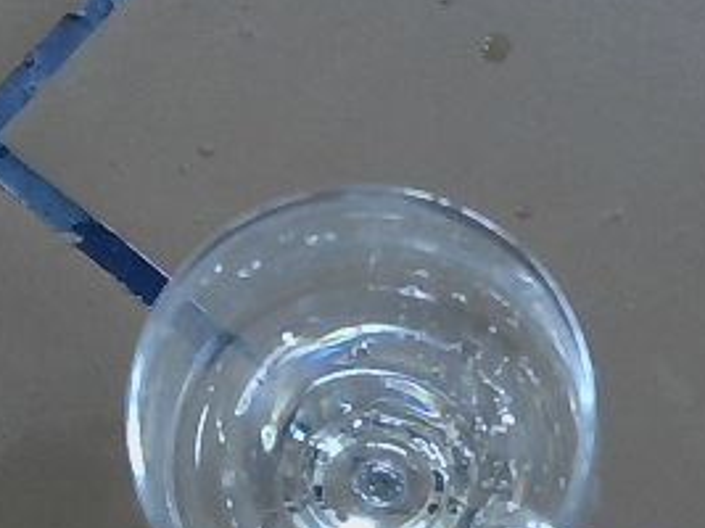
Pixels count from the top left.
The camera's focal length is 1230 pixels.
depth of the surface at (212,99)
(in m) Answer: 0.385 metres from the camera.
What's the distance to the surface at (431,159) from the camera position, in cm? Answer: Approximately 37.7 centimetres.
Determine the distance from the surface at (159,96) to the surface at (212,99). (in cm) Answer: Looks like 1.6 centimetres.
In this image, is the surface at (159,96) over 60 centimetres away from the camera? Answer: No
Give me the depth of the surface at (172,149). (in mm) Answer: The surface at (172,149) sits about 381 millimetres away.
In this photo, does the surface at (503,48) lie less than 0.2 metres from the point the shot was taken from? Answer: No
